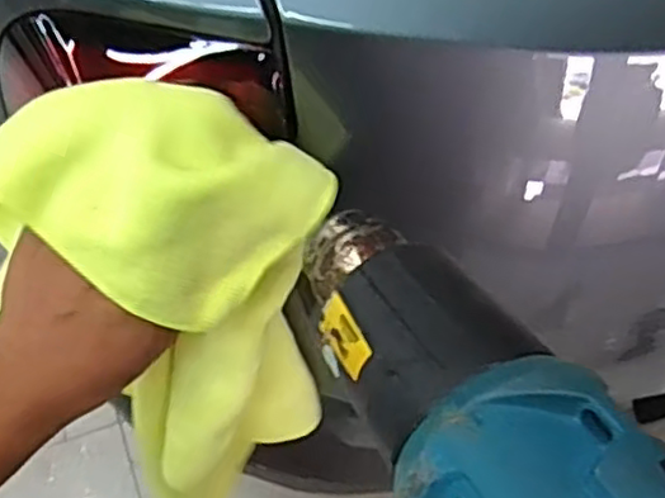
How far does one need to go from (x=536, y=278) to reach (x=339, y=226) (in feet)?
1.167

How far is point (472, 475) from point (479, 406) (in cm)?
1.8

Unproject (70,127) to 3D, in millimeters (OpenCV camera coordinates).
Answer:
(-116, -54, 342)

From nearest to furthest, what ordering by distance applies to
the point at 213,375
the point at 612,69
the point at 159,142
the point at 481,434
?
the point at 481,434, the point at 159,142, the point at 213,375, the point at 612,69

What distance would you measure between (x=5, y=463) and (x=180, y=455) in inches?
6.29

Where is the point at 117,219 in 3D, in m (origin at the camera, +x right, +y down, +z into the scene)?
(-0.092, -0.013, 0.333)

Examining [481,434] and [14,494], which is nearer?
[481,434]

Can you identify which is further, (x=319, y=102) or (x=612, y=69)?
(x=612, y=69)

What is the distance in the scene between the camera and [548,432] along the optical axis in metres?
0.210

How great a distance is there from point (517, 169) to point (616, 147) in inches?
2.60

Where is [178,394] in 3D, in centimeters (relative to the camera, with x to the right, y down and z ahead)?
(-9.3, 8.8, 47.5)

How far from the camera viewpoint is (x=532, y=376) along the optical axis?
0.217 m

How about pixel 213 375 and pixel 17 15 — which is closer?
pixel 17 15

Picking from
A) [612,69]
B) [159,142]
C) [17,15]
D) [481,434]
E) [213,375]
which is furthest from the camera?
[612,69]

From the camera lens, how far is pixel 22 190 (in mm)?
337

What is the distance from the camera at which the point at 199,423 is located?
479 millimetres

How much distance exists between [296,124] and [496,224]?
25.5 cm

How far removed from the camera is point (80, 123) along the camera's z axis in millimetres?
342

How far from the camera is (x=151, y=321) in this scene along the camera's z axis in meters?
0.361

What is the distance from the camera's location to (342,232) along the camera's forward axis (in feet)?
0.930

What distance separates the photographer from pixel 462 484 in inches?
8.15

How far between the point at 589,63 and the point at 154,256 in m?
0.317

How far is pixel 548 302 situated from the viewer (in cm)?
65.6
